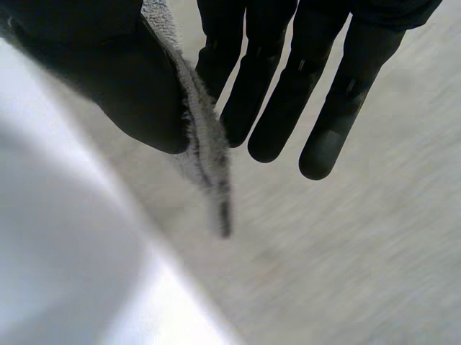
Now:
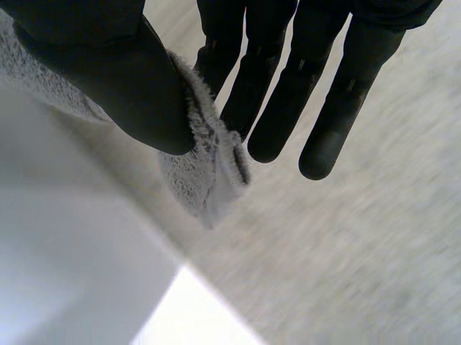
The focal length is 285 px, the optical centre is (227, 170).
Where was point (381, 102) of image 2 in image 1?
[417, 146]
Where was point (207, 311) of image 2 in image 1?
out of view
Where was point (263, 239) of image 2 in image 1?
[280, 277]
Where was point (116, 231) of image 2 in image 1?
[131, 253]
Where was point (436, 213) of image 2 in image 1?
out of view
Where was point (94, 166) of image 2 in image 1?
[115, 182]
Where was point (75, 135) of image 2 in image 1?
[101, 149]
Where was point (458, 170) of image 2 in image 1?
out of view
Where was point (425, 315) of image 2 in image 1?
out of view
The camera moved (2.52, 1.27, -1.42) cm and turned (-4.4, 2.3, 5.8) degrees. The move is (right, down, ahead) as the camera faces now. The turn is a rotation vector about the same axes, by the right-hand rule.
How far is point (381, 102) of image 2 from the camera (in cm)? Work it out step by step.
Match in image 1: (417, 146)
Lens distortion: small
Corrected for the turn = (417, 146) rotated by (4.4, -2.3, -5.8) degrees = (399, 106)
Shift in x = 399 - 381 = 18 px
Pixels from centre = 399 - 227 = 172 px
Depth = (focal length × move right - pixels from centre × move ahead) / shift = (285 × 2.52 - 172 × (-1.42)) / 18 = (718.2 - (-244.24)) / 18 = 962.44 / 18 = 53.5 cm
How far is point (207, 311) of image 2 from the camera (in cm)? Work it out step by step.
Match in image 1: out of view, so can't triangulate
Estimated depth ≈ 50.6 cm
